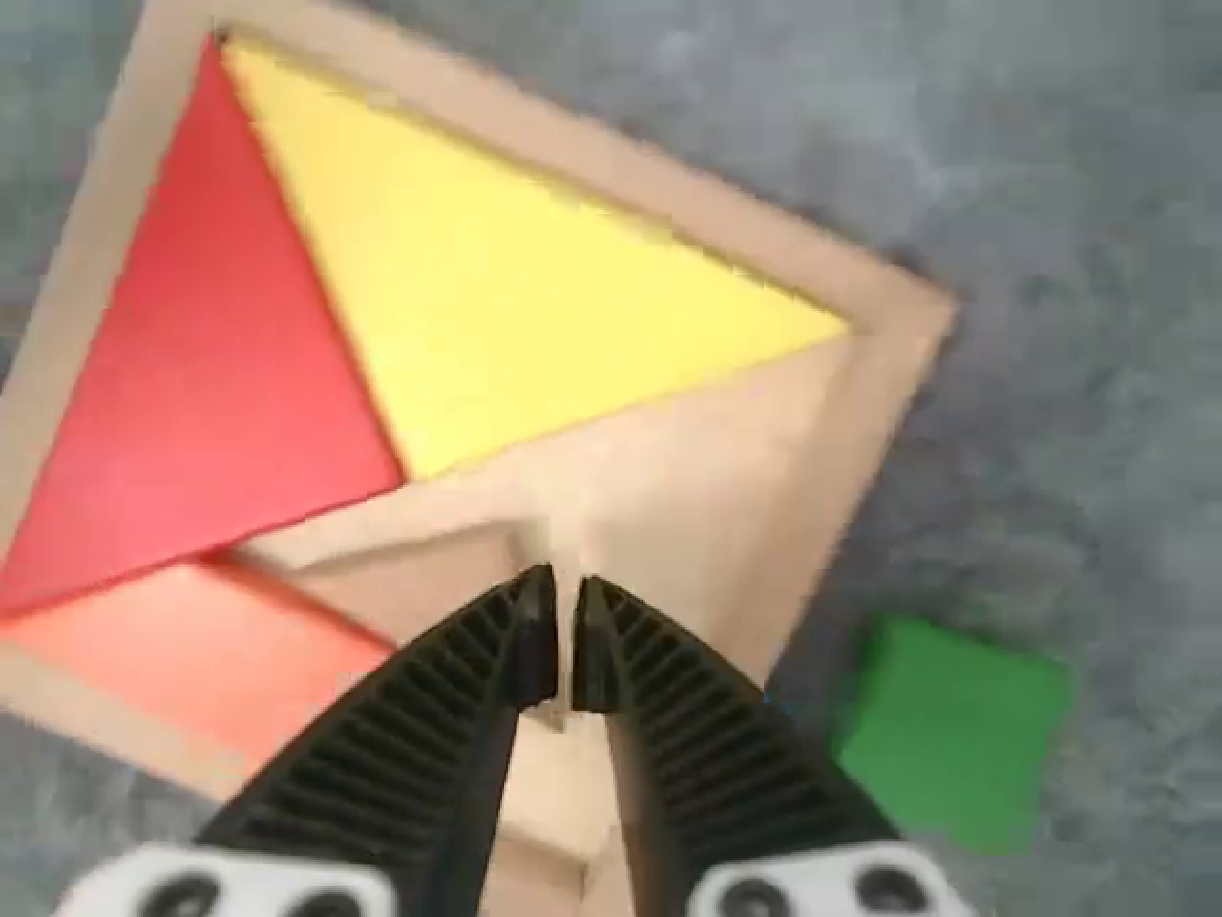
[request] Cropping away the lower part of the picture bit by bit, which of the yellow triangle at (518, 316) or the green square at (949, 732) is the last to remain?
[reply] the yellow triangle
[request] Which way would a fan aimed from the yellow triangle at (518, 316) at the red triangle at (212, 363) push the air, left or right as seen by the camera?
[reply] left
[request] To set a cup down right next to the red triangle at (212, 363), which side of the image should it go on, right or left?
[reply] left
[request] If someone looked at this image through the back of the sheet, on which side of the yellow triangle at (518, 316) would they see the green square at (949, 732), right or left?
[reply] left
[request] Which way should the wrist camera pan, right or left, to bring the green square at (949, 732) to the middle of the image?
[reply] right
